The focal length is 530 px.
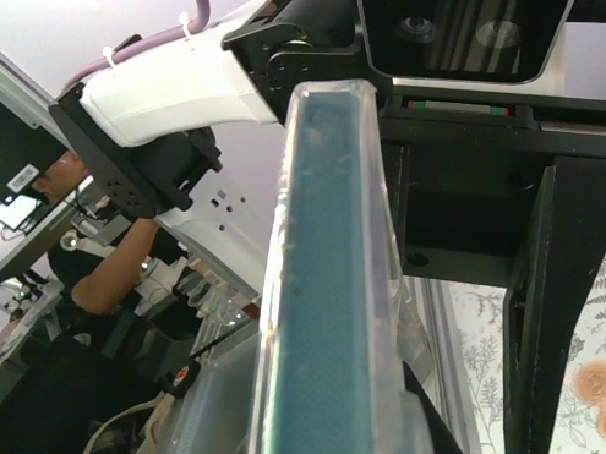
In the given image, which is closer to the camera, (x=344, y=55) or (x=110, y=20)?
(x=344, y=55)

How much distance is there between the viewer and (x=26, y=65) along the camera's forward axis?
0.79 m

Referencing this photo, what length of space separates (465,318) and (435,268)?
46.9cm

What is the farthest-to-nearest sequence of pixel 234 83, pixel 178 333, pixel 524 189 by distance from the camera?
pixel 178 333 > pixel 234 83 > pixel 524 189

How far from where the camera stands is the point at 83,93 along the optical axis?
0.40 meters

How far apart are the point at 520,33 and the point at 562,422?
0.42 meters

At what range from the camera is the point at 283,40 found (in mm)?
249

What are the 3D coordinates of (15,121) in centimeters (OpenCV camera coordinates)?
(-48.1, -17.8, 91.2)

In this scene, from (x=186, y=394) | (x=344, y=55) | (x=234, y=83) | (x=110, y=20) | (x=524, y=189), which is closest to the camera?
(x=524, y=189)

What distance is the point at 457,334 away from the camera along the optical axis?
61.1cm

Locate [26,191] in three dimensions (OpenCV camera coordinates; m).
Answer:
(-0.477, -0.063, 0.945)

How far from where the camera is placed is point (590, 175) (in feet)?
0.42

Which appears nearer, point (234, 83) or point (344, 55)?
point (344, 55)

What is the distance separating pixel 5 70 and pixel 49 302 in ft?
10.11

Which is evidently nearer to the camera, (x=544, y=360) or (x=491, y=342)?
(x=544, y=360)

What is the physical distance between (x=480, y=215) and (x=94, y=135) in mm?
340

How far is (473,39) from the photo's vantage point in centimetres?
12.2

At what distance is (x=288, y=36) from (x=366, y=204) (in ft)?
0.62

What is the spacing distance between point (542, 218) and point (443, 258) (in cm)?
5.3

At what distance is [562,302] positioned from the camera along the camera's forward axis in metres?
0.12

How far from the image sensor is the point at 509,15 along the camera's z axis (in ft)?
0.36

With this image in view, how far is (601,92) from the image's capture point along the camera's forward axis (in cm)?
69.9

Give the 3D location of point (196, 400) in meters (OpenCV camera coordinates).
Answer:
(-0.190, 0.314, 0.979)
